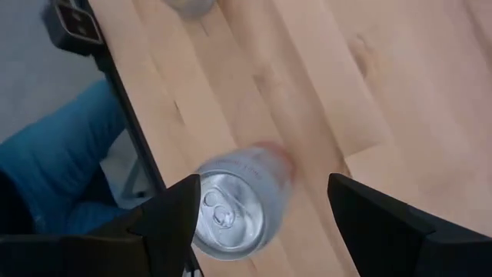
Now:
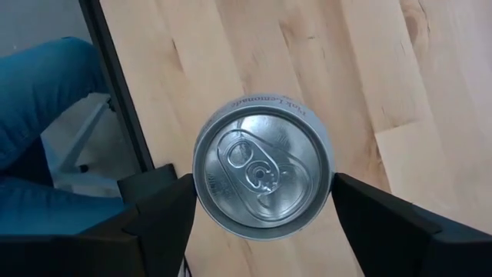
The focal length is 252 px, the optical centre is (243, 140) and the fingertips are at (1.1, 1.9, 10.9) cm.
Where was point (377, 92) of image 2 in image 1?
[340, 122]
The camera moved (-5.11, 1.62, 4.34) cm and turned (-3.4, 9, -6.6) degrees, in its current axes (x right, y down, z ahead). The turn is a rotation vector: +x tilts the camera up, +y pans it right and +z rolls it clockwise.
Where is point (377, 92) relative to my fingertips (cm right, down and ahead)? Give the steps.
Match in image 1: (340, 122)
Lens distortion: small
Corrected for the turn = (340, 122) rotated by (3.4, -9, 6.6) degrees = (299, 117)
Disparity in x = 299 − 377 = -78 px
Pixels from centre = 299 − 243 = 56 px
Depth = (focal length × move right − pixels from centre × move ahead) / disparity = (252 × (-5.11) − 56 × 4.34) / (-78) = (-1287.72 − 243.04) / (-78) = -1530.76 / (-78) = 19.6 cm
Right of the camera = (x − centre x) × depth / focal length = (377 − 243) × 19.6 / 252 = 10.4 cm
Down from the camera = (y − centre y) × depth / focal length = (92 − 140) × 19.6 / 252 = -3.7 cm
Offset = (right, down, depth) − fingertips = (10.4, -3.7, 19.6) − (1.1, 1.9, 10.9) = (9.3, -5.6, 8.7) cm
Between the fingers? no
